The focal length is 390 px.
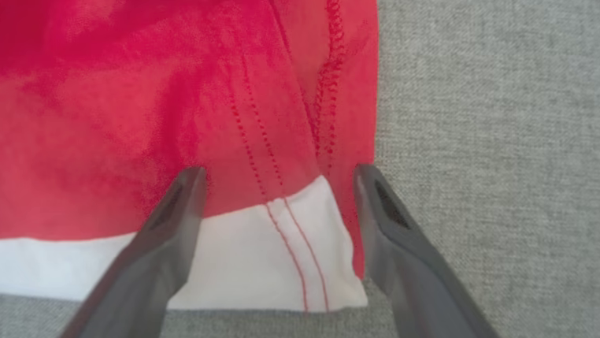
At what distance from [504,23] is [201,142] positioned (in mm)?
102

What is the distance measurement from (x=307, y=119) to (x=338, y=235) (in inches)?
1.44

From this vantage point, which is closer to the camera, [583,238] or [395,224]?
[395,224]

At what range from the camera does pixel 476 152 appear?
11.8 cm

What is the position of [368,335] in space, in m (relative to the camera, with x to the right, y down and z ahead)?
(0.020, 0.049, 0.114)

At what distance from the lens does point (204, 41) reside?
0.12 metres

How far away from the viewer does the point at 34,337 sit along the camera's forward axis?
117mm

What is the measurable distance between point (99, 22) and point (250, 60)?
0.05 metres

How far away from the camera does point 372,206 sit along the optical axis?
0.09 m

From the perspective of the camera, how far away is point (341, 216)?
0.391 ft

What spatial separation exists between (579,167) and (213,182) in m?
0.11

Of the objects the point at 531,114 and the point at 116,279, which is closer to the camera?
the point at 116,279

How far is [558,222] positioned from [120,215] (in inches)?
5.23

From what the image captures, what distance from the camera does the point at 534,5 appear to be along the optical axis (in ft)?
0.40

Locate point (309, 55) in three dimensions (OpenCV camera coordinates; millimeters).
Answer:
(3, -36, 121)

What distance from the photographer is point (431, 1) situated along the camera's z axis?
123mm

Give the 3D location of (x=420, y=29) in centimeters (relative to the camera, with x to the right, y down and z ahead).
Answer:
(3.8, -4.4, 12.2)

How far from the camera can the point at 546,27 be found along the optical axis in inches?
4.79

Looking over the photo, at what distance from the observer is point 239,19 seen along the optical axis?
0.12 m

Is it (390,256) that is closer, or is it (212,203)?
(390,256)
